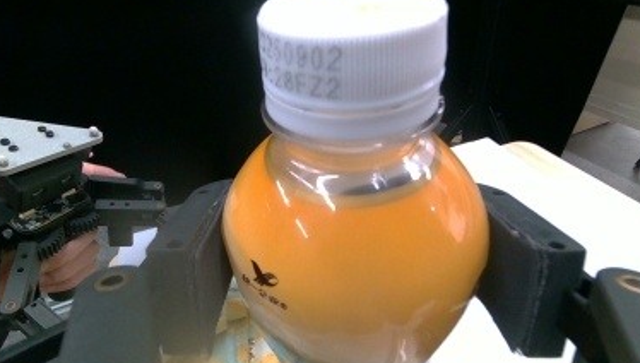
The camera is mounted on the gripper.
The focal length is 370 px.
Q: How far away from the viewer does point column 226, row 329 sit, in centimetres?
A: 30.8 centimetres
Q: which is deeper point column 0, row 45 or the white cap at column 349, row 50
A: point column 0, row 45
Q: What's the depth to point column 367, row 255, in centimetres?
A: 6.4 centimetres
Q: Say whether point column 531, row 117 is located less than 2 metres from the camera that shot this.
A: yes
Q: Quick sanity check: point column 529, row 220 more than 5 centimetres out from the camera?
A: yes
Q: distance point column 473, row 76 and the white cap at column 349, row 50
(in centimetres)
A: 153.0 centimetres
